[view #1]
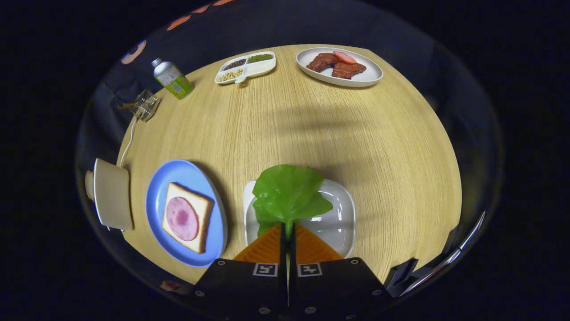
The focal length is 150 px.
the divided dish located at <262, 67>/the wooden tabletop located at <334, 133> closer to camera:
the wooden tabletop
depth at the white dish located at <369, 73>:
23.2 cm
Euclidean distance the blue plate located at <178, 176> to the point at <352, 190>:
28.9 cm
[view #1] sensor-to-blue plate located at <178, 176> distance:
20.9 cm
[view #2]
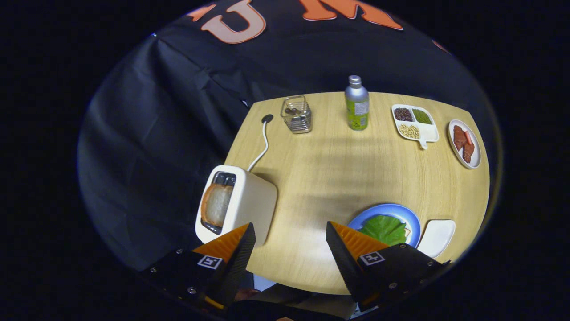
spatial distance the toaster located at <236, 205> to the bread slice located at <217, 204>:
4.8 cm
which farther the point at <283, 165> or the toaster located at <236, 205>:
the point at <283, 165>
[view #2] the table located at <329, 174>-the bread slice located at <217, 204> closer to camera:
the bread slice
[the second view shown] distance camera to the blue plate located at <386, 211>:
27.2 cm
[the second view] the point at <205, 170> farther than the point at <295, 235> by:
44.2 cm
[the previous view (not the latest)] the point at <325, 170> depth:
19.7 cm
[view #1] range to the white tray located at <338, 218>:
17.0 cm
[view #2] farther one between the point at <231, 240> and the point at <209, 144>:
the point at <209, 144>
